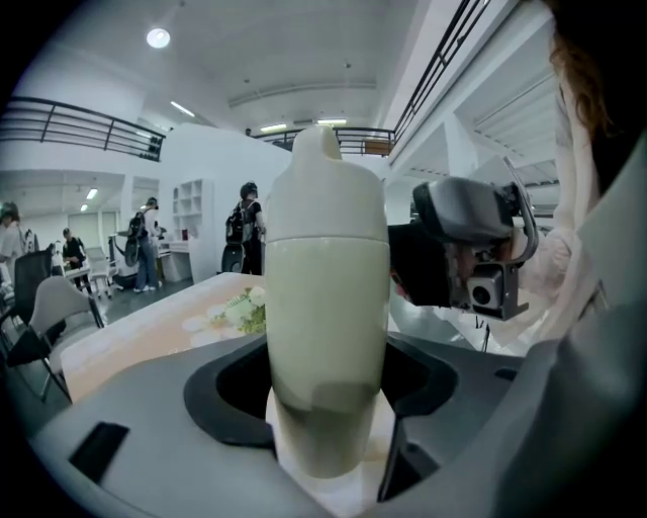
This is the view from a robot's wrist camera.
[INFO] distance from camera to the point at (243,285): 55.1 cm
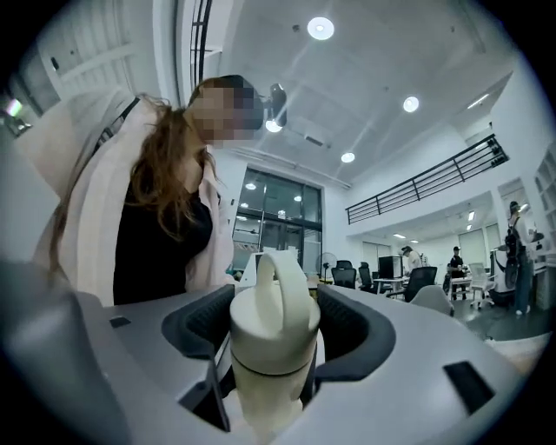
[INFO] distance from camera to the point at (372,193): 463.3 cm
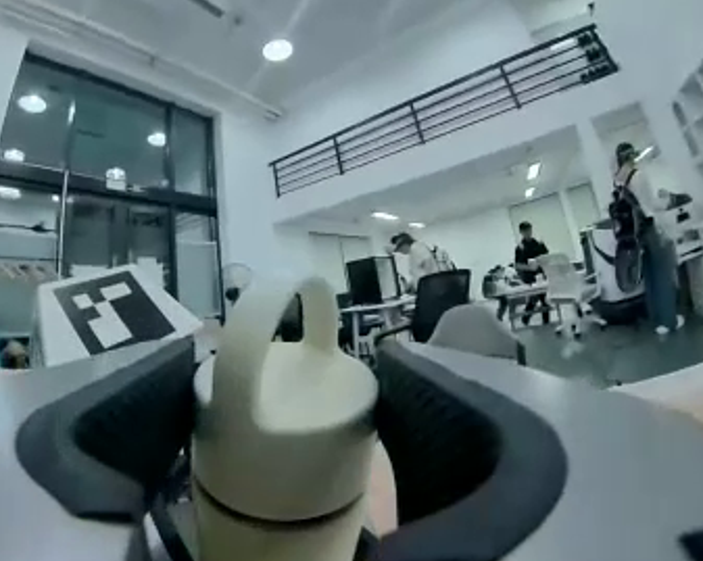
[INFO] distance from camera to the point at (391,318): 322.9 cm
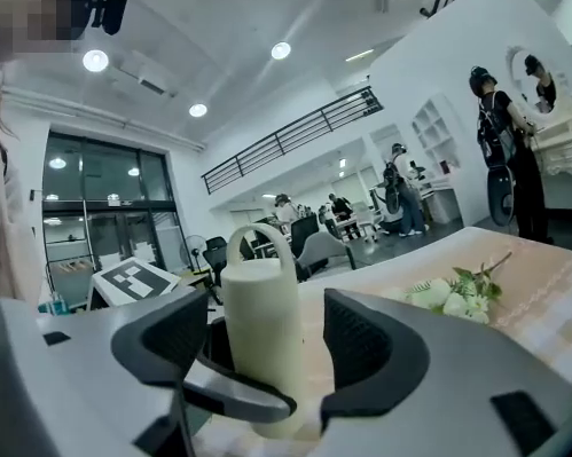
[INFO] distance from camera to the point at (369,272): 60.1 cm
